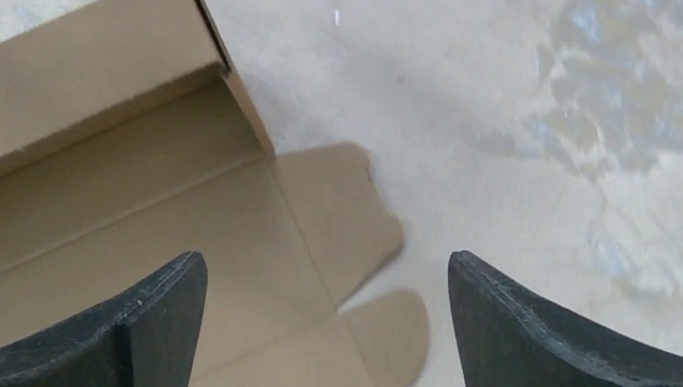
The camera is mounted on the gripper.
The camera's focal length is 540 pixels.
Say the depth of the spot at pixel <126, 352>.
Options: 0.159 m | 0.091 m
0.091 m
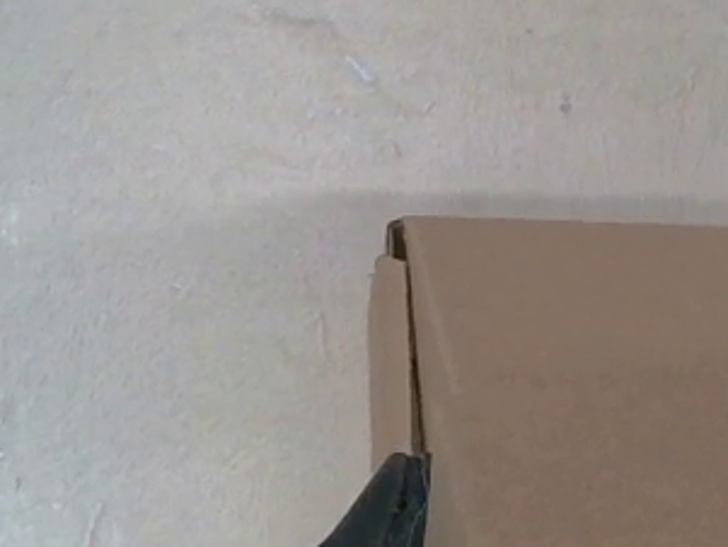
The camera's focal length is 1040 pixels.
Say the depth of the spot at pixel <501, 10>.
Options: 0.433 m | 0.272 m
0.272 m
